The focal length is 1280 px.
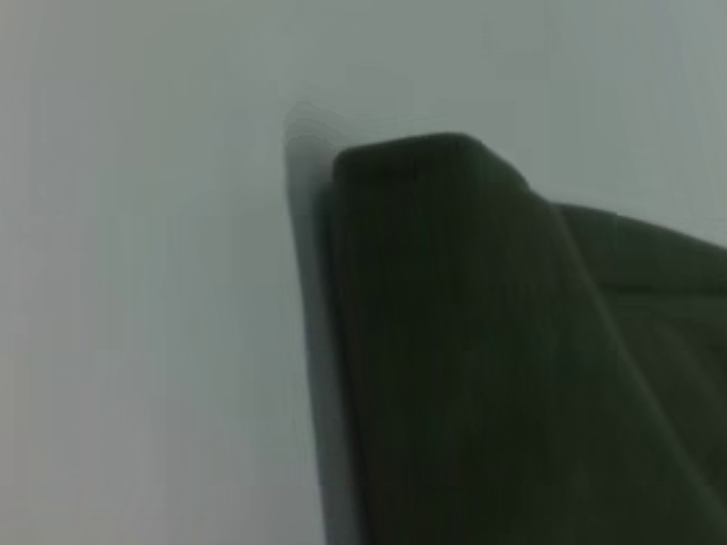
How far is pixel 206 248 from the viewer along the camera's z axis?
193 millimetres

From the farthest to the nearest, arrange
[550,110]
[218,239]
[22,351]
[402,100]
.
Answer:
[550,110]
[402,100]
[218,239]
[22,351]

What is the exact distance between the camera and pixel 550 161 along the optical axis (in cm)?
30.2

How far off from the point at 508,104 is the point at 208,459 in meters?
0.137

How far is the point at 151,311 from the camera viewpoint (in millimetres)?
180

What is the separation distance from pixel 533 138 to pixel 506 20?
0.095 ft

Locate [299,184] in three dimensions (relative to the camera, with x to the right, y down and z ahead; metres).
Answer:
(-0.011, -0.015, 0.217)

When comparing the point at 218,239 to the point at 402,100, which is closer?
the point at 218,239

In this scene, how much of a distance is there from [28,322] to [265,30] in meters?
0.078

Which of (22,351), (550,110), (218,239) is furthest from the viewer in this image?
(550,110)

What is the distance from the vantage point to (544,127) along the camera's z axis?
0.305m

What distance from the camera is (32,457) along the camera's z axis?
0.518 feet

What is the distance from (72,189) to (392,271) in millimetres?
63

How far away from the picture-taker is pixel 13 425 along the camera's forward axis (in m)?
0.157

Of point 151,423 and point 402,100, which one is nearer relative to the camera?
point 151,423

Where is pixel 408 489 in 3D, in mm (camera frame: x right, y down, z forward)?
(7, 35, 210)

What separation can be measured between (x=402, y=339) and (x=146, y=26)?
0.066 m

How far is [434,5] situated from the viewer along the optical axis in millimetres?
273

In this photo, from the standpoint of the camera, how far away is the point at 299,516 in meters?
0.198

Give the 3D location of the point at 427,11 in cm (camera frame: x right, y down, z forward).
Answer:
(1.4, -5.5, 26.9)

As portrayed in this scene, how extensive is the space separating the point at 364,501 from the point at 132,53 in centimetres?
8.2

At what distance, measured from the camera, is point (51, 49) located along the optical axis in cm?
17.5

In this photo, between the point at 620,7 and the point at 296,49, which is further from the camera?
the point at 620,7
